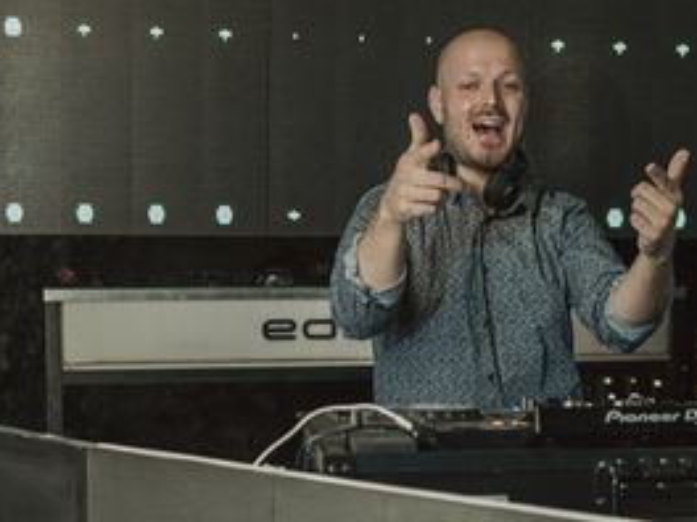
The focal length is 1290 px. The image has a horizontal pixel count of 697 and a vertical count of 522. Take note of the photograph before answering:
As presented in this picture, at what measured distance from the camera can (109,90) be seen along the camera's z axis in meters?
4.31

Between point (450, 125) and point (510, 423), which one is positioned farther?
point (450, 125)

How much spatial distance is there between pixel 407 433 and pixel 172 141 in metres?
3.28

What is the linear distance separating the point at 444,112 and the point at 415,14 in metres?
2.22

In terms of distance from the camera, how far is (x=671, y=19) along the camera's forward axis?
4577 mm

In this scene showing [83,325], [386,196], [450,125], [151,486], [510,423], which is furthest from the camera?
[83,325]

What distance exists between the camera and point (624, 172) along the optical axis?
457 cm

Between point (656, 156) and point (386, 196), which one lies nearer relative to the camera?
point (386, 196)

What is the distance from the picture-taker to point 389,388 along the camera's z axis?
2268 millimetres

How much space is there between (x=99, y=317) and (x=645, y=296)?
8.28 ft

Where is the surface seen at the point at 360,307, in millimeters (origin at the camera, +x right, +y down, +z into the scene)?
(20, 76, 2096)

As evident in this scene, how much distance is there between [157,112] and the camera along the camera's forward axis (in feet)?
14.3

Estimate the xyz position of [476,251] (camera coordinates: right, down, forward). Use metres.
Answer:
(0.23, -0.02, 2.30)

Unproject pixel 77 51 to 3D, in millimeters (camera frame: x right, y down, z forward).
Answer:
(-886, -683, 4289)

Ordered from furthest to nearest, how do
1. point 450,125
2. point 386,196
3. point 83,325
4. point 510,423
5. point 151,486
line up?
point 83,325, point 450,125, point 386,196, point 510,423, point 151,486

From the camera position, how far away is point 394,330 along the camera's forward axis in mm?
2268

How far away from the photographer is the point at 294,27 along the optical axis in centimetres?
441

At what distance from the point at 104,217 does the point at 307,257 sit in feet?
4.26

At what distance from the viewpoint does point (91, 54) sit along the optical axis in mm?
4292

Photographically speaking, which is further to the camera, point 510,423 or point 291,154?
point 291,154

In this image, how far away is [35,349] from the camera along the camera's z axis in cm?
514

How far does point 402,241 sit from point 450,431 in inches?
32.8

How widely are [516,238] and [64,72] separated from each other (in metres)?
2.38
